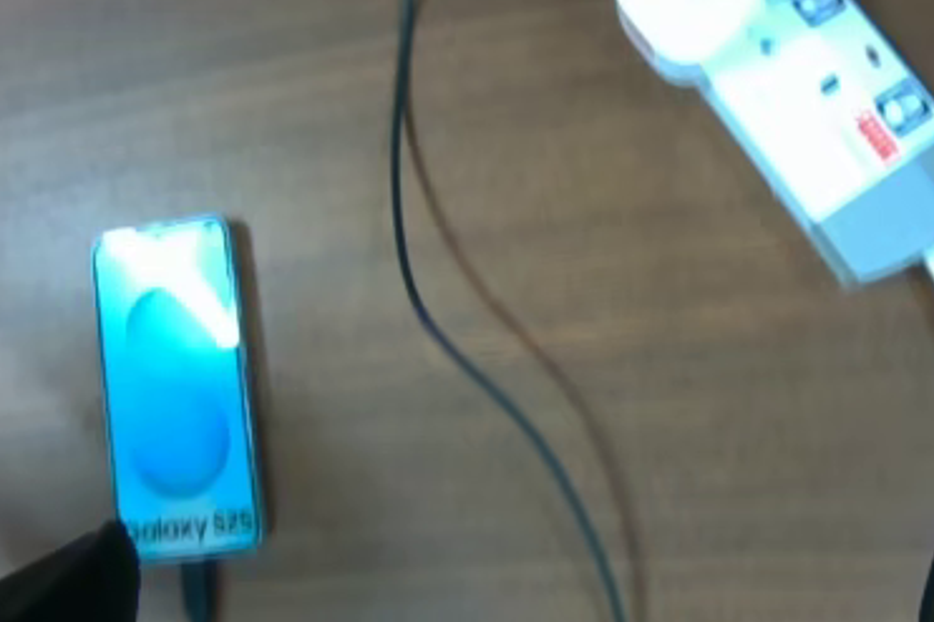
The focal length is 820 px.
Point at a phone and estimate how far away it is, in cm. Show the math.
Location: (177, 386)
Edge pixels: (163, 221), (192, 558)
Apparent size = sqrt((192 - 163)^2 + (558 - 221)^2) = 338 px
Actual size: about 14.9 cm
Distance from the camera = focal length * actual size / apparent size = 820 * 14.9 / 338 = 36.1 cm
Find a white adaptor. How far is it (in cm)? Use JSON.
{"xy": [748, 26], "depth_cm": 29.6}
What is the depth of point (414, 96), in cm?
36.6
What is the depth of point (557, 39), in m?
0.36
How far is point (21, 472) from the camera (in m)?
0.38
